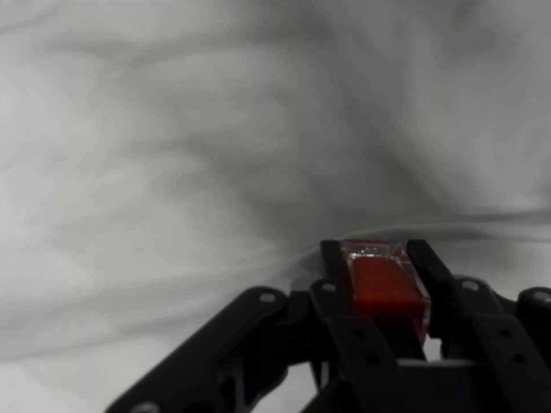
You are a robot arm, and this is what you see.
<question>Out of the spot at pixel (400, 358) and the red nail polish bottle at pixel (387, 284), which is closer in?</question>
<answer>The spot at pixel (400, 358)</answer>
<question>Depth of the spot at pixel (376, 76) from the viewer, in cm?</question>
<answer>Approx. 15.8 cm</answer>
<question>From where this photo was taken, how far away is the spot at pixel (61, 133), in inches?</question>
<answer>Approx. 6.9 in</answer>
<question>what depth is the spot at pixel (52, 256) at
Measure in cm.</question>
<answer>Approx. 19.4 cm</answer>
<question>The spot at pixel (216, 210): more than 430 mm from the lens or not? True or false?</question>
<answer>False</answer>
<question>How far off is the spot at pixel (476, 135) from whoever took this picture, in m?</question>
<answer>Approx. 0.161 m</answer>
